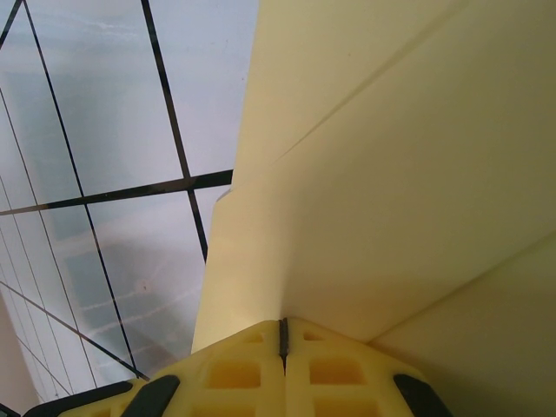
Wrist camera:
ok so the spot at (x=353, y=81) and the spot at (x=161, y=142), which one is further away from the camera in this shot
Options: the spot at (x=353, y=81) | the spot at (x=161, y=142)
=> the spot at (x=161, y=142)
What's the range from the camera to the spot at (x=175, y=82)?
Options: 9.9 cm | 17.9 cm
=> 9.9 cm
What depth would a depth sensor at the camera report for the spot at (x=319, y=270)?
Options: 4.2 cm | 8.1 cm
=> 8.1 cm
how far away is the spot at (x=162, y=252) from the camera in this shot
Options: 9.1 cm | 13.3 cm | 4.2 cm | 6.2 cm
=> 13.3 cm
Distance of the spot at (x=115, y=294) from the lens?
Options: 34.8 cm | 18.2 cm
=> 18.2 cm
What's the distance to the spot at (x=220, y=89) from the camera position?
Options: 61.1 cm | 16.7 cm | 32.0 cm | 8.8 cm
=> 8.8 cm
Measure the spot at (x=175, y=82) to the spot at (x=115, y=294), straight line.
Options: 3.2 cm | 12.9 cm | 6.4 cm
=> 12.9 cm
